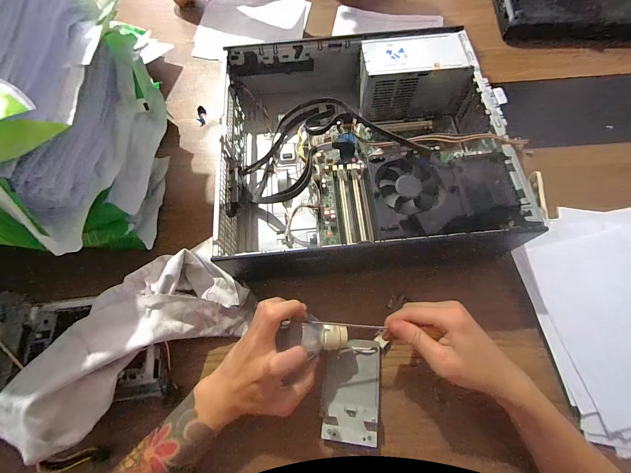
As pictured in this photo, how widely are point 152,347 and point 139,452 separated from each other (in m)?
0.103

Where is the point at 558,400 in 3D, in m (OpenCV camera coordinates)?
(0.286, 0.193, 0.334)

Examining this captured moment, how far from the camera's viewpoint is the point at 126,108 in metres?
0.368

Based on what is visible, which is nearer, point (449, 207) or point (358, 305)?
point (449, 207)

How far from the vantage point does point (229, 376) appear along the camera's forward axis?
0.984 feet

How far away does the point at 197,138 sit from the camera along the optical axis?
1.624 ft

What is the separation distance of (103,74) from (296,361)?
1.297 ft

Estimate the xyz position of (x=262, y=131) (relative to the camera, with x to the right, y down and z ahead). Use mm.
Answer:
(-91, -179, 484)

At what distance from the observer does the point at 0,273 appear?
343 mm

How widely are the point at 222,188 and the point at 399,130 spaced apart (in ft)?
0.956

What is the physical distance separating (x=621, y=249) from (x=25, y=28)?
0.739 meters

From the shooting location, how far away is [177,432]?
0.974 ft

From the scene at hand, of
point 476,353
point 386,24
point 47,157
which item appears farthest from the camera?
point 386,24

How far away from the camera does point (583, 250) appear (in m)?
0.389

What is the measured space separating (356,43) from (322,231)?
289mm

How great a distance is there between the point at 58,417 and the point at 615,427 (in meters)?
0.607

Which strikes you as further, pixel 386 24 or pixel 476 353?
pixel 386 24

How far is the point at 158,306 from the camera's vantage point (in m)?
0.329

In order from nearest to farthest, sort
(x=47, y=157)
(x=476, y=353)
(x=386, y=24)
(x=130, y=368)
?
1. (x=476, y=353)
2. (x=47, y=157)
3. (x=130, y=368)
4. (x=386, y=24)

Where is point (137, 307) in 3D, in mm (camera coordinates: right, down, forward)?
(-203, 81, 322)

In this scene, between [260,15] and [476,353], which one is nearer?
[476,353]

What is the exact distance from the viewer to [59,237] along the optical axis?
0.976 feet

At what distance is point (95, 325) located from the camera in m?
0.322
